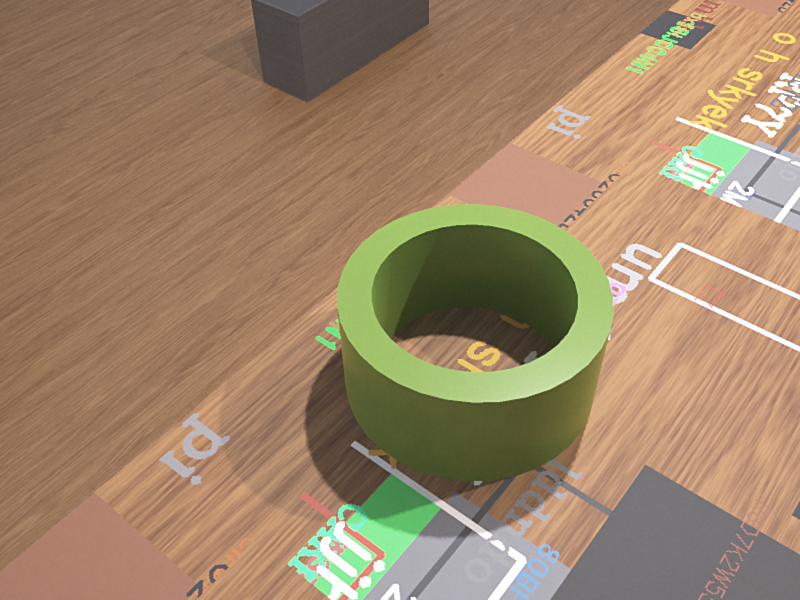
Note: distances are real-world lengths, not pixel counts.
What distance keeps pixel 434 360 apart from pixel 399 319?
24 mm

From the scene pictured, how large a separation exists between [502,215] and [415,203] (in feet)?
4.754

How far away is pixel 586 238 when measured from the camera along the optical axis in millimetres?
401

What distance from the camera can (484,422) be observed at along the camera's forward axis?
28.3cm

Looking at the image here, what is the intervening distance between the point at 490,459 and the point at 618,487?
49 millimetres

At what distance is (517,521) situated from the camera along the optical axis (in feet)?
0.978

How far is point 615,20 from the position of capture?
230.6cm

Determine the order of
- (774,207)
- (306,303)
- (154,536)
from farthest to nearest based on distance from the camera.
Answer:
(306,303)
(774,207)
(154,536)

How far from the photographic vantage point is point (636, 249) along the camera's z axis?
0.395 metres

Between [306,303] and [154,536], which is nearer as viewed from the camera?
[154,536]

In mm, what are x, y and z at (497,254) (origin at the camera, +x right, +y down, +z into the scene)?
(40, -19, 345)

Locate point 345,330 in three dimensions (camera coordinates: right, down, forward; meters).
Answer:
(-0.019, 0.011, 0.298)

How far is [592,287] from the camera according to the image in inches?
12.23

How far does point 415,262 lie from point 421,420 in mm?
78

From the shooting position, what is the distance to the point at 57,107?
2.062 meters

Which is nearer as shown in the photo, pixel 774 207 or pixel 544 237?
pixel 544 237

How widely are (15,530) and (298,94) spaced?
3.961ft

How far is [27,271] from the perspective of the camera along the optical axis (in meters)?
1.658

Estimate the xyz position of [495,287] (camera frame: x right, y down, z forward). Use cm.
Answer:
(4.1, -0.5, 35.9)

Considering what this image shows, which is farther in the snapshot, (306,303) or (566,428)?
(306,303)

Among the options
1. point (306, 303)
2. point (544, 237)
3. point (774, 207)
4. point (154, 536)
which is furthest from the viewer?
point (306, 303)

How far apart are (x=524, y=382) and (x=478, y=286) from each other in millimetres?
88

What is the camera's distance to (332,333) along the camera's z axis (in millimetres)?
362
